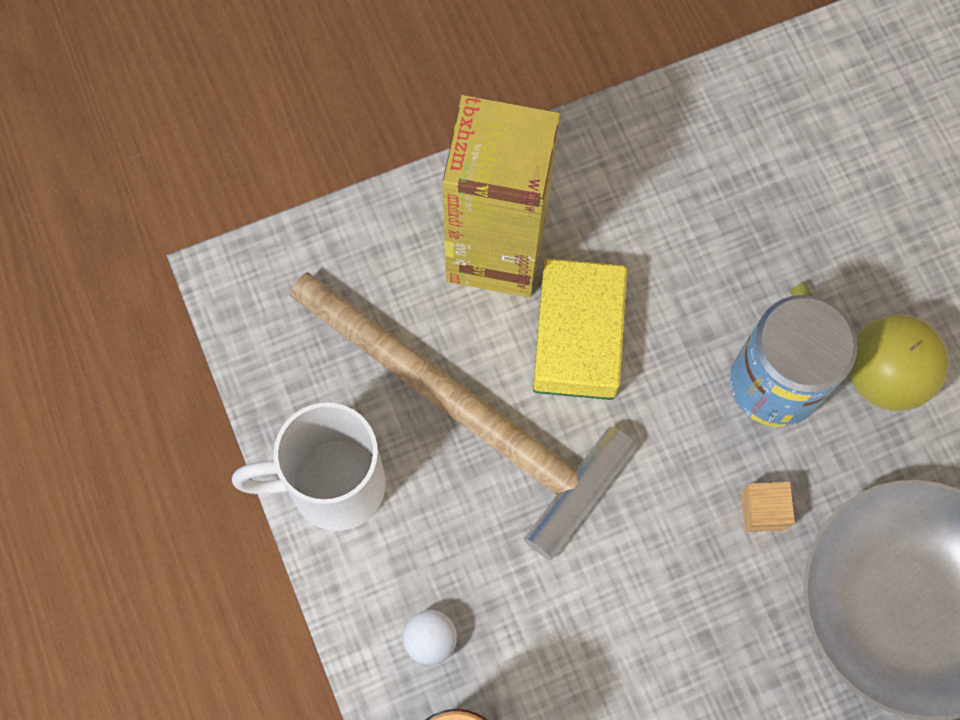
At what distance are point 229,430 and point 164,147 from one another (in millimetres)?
427

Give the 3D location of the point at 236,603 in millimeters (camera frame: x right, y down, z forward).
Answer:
(-312, 312, 1802)

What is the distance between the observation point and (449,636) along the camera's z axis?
1.02m

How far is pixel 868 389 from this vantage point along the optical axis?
1073 millimetres

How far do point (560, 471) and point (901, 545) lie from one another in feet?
0.88

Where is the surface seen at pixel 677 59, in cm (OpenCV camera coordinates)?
(28.6, -43.5, 203.6)

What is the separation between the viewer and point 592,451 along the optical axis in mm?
1080

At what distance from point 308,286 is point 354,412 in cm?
15.5

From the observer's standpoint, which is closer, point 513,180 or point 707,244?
point 513,180

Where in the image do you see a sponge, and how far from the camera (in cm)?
(580, 329), 108.9 cm

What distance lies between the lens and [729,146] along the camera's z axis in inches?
46.42

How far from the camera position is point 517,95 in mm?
2017

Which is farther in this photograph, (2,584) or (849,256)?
(2,584)

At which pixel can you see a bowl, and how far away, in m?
(891, 597), 1.066 m

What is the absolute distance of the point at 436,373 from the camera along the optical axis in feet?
3.59

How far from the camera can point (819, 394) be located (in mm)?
1017

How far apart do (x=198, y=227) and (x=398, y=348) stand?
93.2cm

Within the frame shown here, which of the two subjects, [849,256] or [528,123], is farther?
[849,256]

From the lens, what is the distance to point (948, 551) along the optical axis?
1074mm
